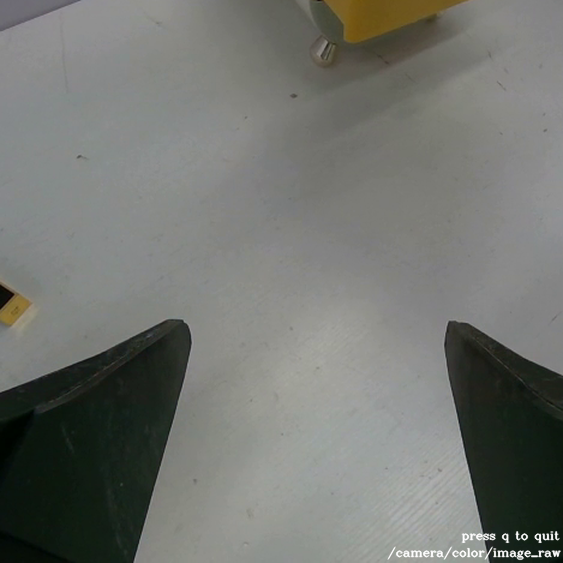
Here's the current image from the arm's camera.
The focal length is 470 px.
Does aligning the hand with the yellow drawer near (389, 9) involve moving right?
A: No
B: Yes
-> B: Yes
